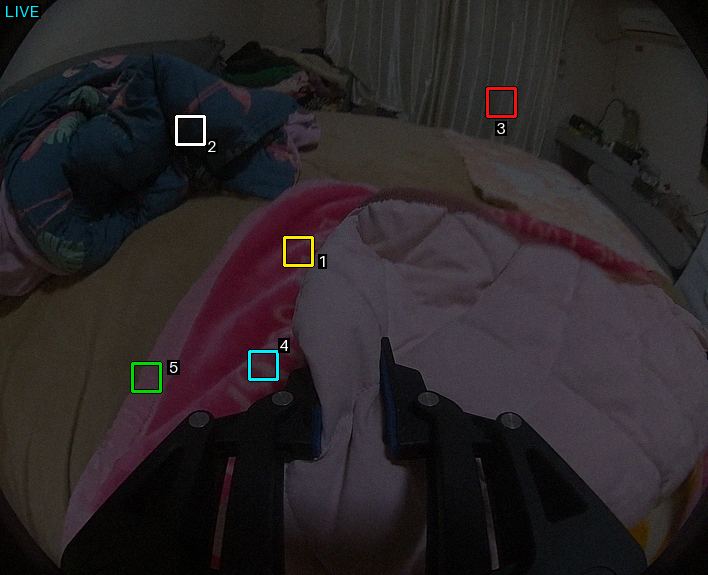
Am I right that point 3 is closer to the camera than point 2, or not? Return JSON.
{"value": false}

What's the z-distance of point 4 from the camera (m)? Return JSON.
{"value_m": 0.207}

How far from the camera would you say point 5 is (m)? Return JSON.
{"value_m": 0.201}

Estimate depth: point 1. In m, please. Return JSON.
{"value_m": 0.327}

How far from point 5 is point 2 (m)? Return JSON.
{"value_m": 0.419}

